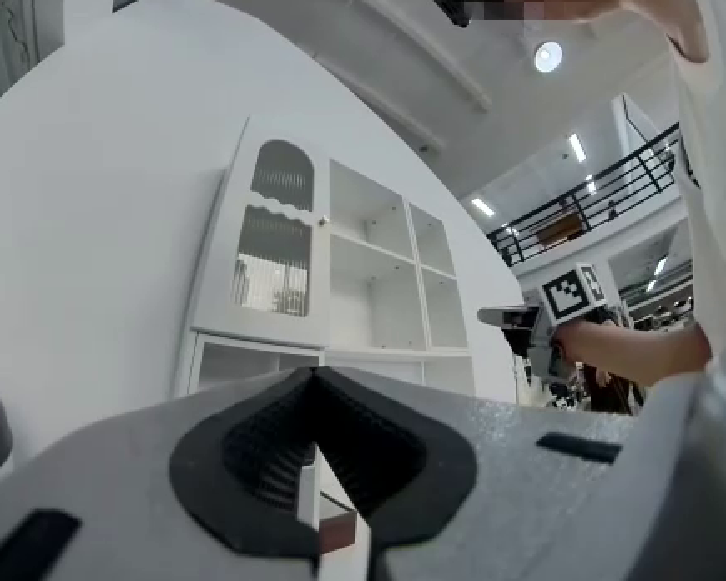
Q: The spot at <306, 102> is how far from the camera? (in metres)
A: 1.231 m.
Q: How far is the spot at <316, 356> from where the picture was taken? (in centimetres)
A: 57.5 cm.
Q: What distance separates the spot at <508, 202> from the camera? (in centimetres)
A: 658.4 cm.
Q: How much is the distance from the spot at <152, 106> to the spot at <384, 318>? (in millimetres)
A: 1269 mm.
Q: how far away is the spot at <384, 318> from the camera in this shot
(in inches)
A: 39.3 in.
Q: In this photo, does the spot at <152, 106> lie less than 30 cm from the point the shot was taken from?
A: No.
